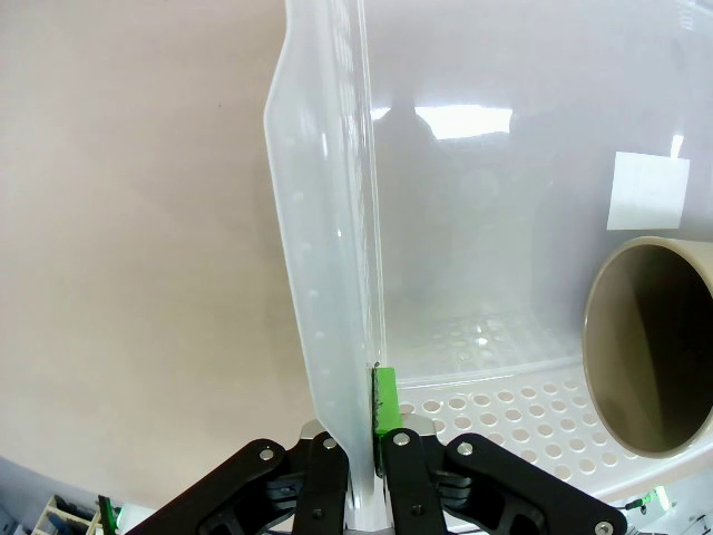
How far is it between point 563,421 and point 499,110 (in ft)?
0.47

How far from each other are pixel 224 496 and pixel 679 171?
0.22 m

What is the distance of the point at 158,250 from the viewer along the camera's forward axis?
17.3cm

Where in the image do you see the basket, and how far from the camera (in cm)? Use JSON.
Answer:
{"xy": [324, 280], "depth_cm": 7.9}

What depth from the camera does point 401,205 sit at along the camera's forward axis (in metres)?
0.16

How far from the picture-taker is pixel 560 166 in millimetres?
150

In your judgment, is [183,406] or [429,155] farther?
[183,406]

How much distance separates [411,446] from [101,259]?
0.563ft

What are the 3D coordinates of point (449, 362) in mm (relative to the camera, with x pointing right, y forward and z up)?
(47, 197, -45)

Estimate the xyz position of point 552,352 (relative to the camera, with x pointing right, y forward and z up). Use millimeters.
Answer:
(104, 194, -42)

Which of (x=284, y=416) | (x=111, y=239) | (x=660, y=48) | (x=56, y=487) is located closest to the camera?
(x=660, y=48)

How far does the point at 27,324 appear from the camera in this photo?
7.81 inches

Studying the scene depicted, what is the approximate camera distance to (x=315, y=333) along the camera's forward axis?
0.267 ft

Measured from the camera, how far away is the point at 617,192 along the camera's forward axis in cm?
15.3

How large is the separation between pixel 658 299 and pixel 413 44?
0.18 metres

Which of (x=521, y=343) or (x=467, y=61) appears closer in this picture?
(x=467, y=61)

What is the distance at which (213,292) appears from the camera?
0.18m

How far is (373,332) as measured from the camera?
7.11 inches
